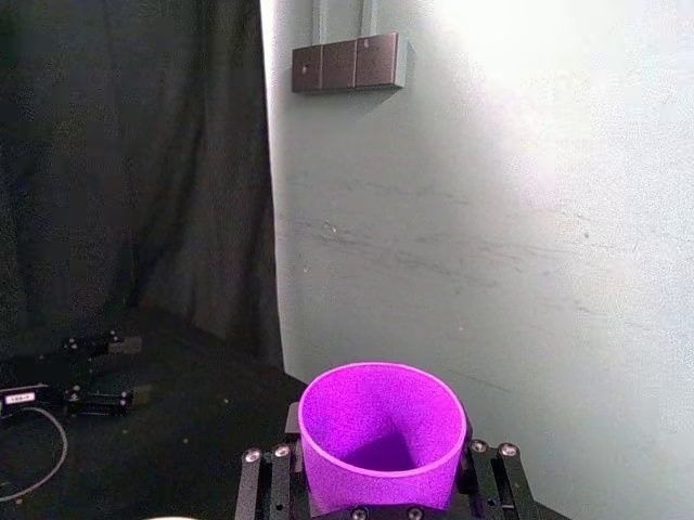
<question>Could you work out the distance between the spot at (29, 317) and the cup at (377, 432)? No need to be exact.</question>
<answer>About 88 cm</answer>
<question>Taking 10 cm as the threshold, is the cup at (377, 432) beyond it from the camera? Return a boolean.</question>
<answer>True</answer>
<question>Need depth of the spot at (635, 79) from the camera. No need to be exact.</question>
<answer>About 58 cm</answer>
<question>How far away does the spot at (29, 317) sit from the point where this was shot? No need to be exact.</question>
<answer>About 80 cm</answer>
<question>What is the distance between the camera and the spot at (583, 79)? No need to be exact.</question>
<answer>About 62 cm</answer>
